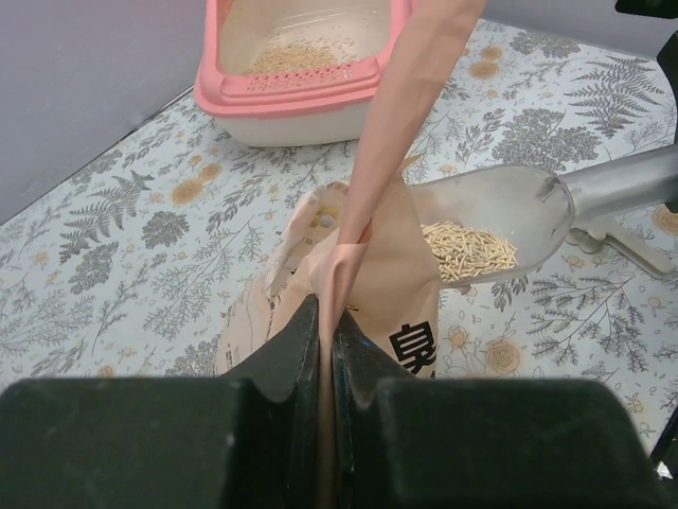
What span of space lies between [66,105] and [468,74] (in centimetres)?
55.8

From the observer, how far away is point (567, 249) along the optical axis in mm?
389

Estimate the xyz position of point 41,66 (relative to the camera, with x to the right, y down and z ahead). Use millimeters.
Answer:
(-374, -248, 531)

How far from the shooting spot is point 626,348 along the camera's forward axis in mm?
332

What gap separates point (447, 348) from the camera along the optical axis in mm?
357

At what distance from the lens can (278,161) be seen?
0.53 m

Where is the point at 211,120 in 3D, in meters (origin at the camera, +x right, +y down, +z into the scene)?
(-0.174, -0.201, 0.604)

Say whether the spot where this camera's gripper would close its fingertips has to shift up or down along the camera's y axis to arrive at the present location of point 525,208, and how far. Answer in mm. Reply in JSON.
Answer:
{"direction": "up", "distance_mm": 44}

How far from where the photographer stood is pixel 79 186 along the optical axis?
1.882ft

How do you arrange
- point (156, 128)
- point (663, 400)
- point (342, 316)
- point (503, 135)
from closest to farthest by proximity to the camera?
1. point (342, 316)
2. point (663, 400)
3. point (503, 135)
4. point (156, 128)

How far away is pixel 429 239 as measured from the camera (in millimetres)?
222

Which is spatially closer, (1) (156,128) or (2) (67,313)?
(2) (67,313)

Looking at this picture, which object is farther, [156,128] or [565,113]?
[156,128]

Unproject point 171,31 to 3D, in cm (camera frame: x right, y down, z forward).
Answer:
(-24.5, -34.8, 63.0)

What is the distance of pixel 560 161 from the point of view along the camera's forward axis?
1.474 feet

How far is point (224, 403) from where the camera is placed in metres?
0.04

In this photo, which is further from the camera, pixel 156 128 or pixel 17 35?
pixel 156 128

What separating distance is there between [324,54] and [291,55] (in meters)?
0.05

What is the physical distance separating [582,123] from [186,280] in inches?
18.96

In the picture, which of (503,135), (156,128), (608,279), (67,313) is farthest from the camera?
(156,128)

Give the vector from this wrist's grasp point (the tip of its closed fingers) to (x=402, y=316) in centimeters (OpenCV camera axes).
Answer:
(3.0, 0.5, 1.5)

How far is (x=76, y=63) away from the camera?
55.8 cm

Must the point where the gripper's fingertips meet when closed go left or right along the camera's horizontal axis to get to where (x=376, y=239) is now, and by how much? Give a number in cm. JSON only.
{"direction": "right", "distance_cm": 1.8}

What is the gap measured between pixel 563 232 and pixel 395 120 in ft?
0.44

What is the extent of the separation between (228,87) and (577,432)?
505 millimetres

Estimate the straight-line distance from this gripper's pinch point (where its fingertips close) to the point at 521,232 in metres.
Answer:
0.13

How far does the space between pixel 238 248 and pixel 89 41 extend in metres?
0.38
